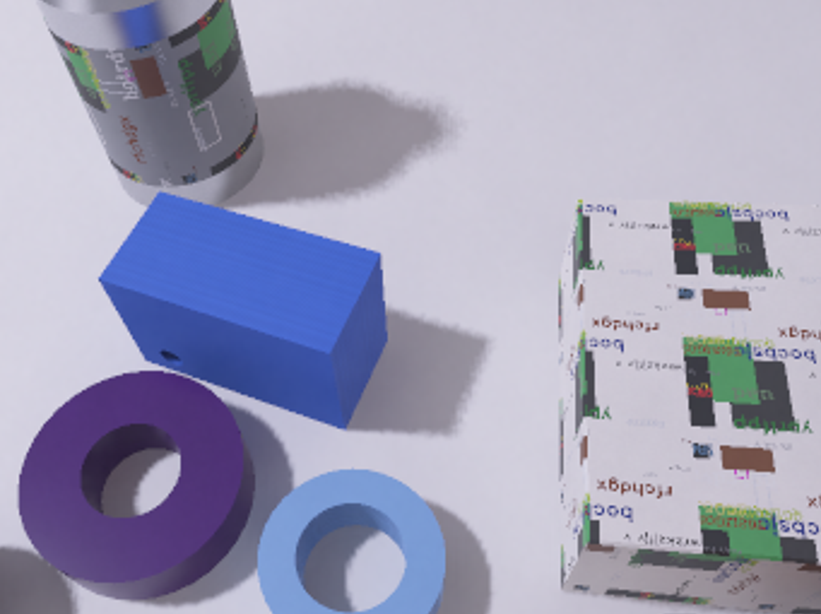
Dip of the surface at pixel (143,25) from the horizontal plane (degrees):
90 degrees
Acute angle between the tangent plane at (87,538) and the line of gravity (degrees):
90 degrees
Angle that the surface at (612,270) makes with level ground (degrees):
0 degrees
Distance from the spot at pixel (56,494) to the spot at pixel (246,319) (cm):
8 cm
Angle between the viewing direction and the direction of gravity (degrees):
35 degrees
